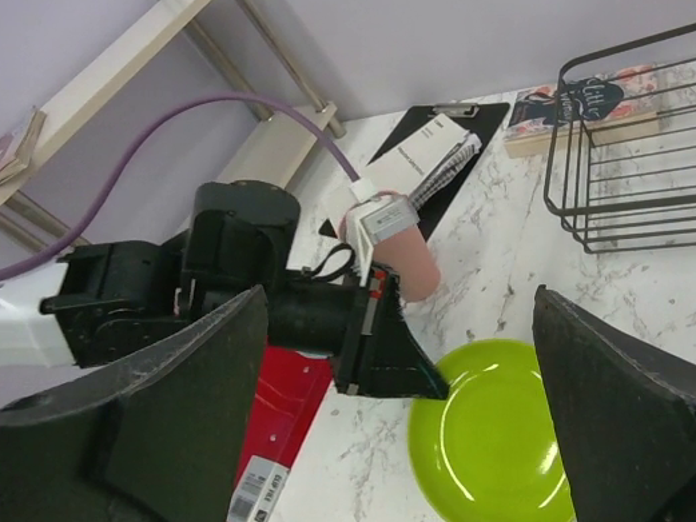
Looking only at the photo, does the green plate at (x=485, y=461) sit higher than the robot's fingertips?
No.
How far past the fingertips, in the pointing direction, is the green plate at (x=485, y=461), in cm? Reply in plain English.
Along where the gripper points, the separation between its tips and the green plate at (x=485, y=461) is 5 centimetres.
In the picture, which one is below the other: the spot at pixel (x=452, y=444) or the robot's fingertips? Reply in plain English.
In the picture, the spot at pixel (x=452, y=444) is below the robot's fingertips.
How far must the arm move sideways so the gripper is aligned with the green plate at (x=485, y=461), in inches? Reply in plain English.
In the left-right direction, the green plate at (x=485, y=461) is displaced from the claw by 3 inches to the right.
